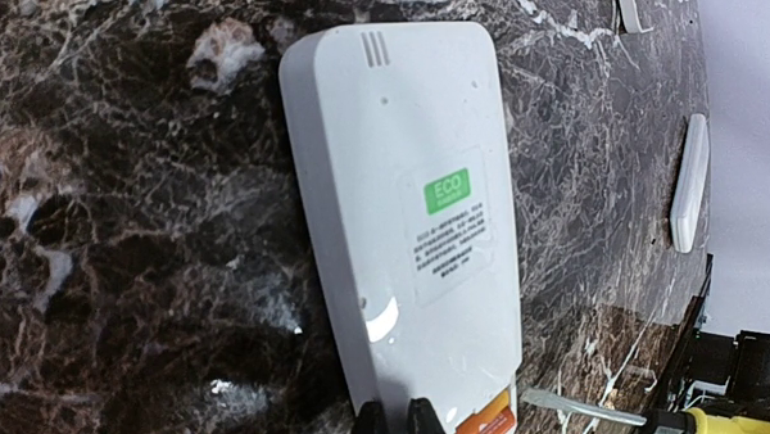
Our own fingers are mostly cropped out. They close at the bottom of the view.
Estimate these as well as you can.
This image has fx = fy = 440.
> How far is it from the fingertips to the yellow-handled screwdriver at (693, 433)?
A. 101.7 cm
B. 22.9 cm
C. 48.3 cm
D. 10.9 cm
D
